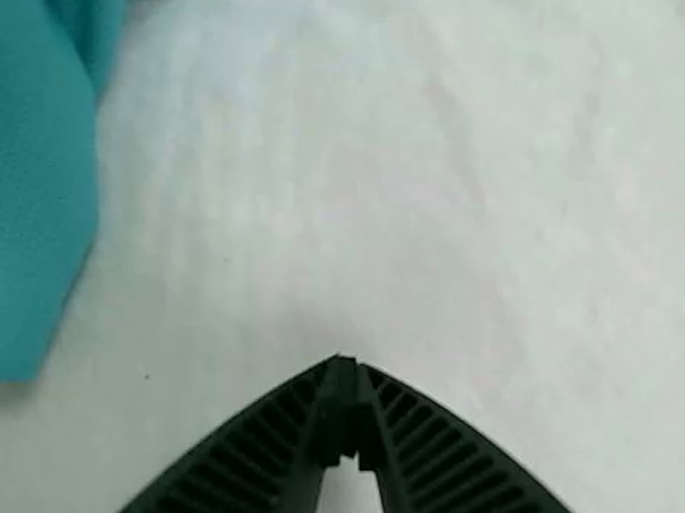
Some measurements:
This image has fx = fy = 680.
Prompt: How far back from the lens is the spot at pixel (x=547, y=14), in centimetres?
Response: Around 14.0 centimetres

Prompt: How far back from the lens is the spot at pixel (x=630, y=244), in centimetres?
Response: Around 13.2 centimetres

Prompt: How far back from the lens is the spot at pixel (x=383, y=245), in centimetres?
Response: Around 14.2 centimetres

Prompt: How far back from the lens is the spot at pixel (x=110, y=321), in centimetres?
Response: Around 15.3 centimetres

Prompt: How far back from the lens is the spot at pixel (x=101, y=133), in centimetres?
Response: Around 15.9 centimetres

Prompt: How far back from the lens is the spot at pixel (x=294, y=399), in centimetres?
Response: Around 11.7 centimetres

